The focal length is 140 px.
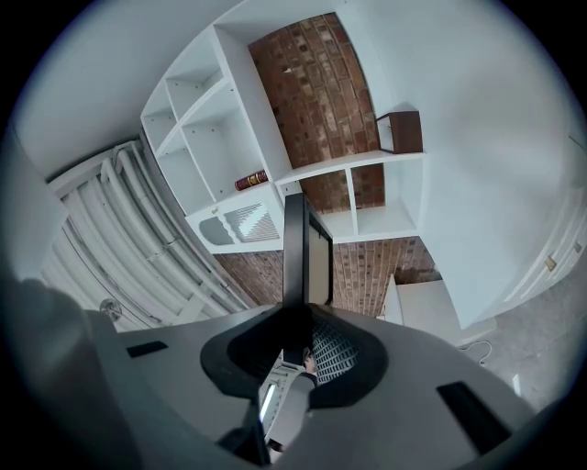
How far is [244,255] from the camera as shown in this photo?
1308mm

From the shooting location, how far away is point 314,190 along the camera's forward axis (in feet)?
2.466

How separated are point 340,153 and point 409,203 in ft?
1.265

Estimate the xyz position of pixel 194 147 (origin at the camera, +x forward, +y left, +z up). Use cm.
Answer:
(47.5, 44.5, 38.6)

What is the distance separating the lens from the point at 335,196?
0.740 m

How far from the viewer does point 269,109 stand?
47.8 cm

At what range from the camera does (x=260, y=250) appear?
685 mm

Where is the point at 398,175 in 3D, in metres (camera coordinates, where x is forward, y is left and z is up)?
(0.509, -0.462, 0.262)

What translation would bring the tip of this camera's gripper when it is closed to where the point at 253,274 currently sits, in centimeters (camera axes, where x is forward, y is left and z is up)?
(137.6, 46.0, -40.3)

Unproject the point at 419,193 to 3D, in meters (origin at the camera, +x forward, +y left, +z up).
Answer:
(0.359, -0.414, 0.137)

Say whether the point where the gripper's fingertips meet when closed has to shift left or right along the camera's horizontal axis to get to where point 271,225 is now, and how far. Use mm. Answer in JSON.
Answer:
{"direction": "left", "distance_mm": 95}

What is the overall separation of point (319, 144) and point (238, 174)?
470 millimetres

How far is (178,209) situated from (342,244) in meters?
1.591

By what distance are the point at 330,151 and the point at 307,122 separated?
0.176m

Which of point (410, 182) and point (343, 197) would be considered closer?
point (410, 182)

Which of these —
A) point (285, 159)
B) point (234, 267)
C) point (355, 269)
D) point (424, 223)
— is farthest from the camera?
point (234, 267)

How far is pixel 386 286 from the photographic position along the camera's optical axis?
1.051m

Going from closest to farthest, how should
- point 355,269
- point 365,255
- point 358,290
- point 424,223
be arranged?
point 424,223 → point 365,255 → point 355,269 → point 358,290

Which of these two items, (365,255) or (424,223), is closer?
(424,223)

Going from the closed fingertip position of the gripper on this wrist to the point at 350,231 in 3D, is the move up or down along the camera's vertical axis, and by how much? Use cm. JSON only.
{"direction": "up", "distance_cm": 6.3}

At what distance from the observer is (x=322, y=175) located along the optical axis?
2.266ft

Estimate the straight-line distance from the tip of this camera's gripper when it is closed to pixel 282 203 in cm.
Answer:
44.0

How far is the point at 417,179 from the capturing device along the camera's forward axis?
0.354 m

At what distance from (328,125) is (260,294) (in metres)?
1.894

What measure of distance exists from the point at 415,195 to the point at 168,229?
1.726 meters

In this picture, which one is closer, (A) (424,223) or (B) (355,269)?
(A) (424,223)

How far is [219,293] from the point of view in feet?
4.762
